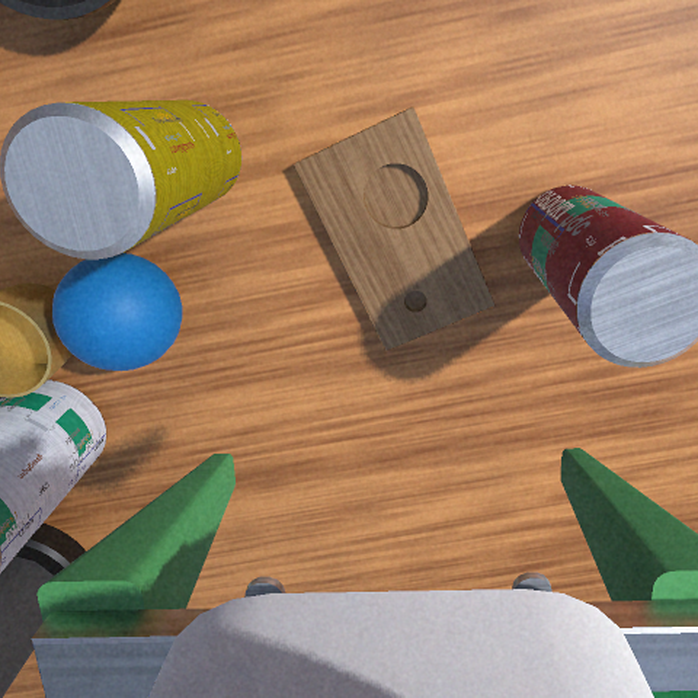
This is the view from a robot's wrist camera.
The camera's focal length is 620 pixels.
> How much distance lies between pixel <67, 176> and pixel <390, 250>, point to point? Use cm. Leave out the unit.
17.1
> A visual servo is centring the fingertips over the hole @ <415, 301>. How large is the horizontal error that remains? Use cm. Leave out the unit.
3.7
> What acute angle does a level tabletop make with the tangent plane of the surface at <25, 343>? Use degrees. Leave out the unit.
0
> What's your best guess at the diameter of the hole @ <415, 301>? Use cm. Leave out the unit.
1.3
